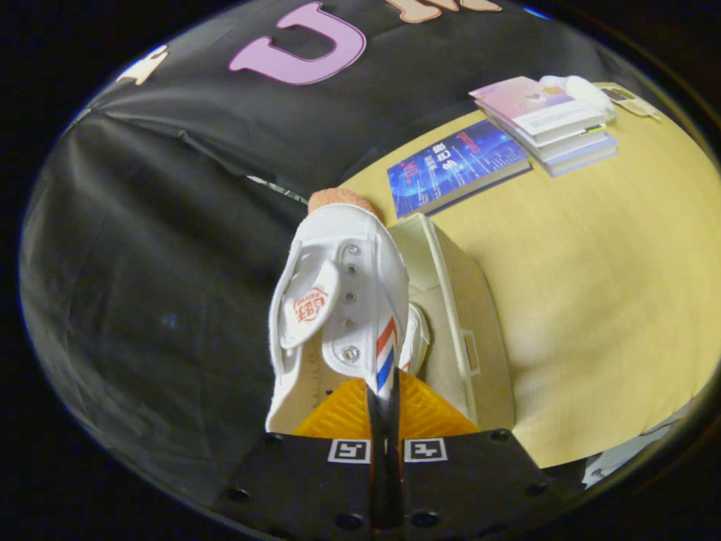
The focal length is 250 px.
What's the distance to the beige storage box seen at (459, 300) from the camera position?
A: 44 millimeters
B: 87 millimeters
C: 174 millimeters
C: 174 millimeters
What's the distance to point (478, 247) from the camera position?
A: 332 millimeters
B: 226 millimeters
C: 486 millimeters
A: 332 millimeters
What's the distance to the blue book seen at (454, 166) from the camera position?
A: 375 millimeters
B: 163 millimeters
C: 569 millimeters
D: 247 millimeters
A: 375 millimeters
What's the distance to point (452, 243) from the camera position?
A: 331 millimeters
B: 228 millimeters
B: 228 millimeters
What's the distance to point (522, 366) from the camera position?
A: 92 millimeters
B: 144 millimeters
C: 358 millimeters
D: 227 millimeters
D: 227 millimeters
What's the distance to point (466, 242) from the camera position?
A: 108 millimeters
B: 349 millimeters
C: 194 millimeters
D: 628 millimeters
B: 349 millimeters
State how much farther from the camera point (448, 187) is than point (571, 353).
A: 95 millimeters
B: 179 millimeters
B: 179 millimeters
